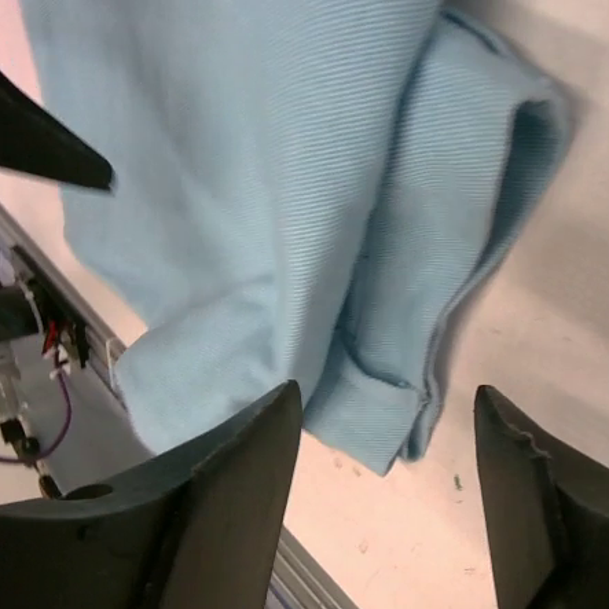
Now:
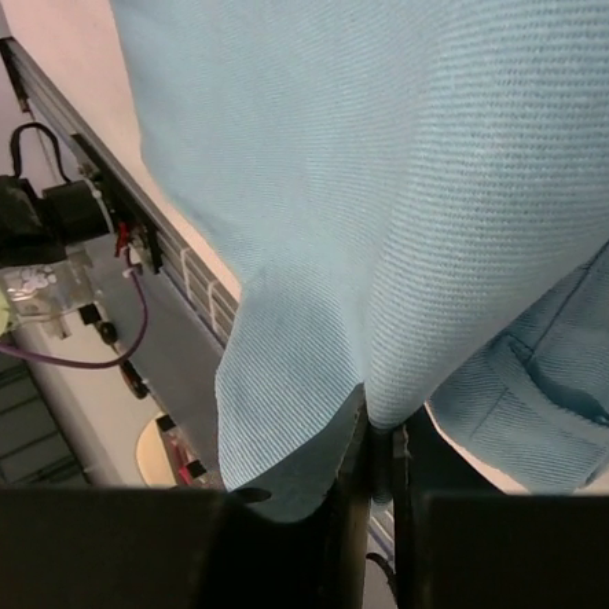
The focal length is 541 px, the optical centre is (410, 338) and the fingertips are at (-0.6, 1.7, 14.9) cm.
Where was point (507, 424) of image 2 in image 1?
[342, 404]
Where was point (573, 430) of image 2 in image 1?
[386, 398]
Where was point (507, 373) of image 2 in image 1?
[340, 362]
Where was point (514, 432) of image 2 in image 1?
[348, 410]
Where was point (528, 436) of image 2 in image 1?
[357, 412]
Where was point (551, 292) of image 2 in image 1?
[354, 280]
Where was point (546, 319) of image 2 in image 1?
[357, 308]
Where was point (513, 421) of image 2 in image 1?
[346, 401]
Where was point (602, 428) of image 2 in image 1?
[403, 390]
